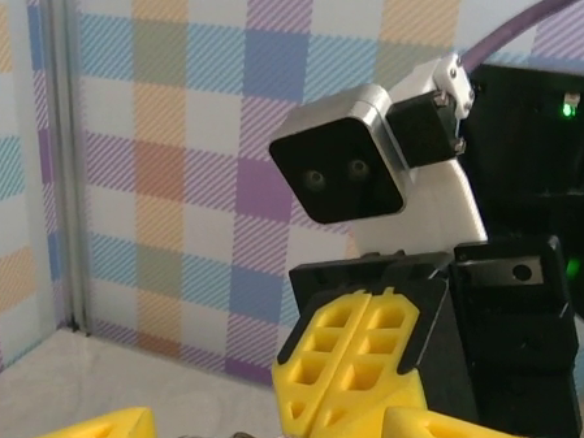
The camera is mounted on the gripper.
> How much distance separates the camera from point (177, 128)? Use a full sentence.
Seen from the camera, point (177, 128) lies at a depth of 30.1 inches.
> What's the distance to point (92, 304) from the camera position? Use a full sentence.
The camera's distance to point (92, 304) comes out to 36.3 inches.
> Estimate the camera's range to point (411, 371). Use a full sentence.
Point (411, 371) lies at roughly 5.5 inches from the camera.
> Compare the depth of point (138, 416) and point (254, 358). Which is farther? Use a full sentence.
Out of point (138, 416) and point (254, 358), the one further from the camera is point (254, 358).
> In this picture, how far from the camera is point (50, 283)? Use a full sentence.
In this image, the depth of point (50, 283) is roughly 33.8 inches.
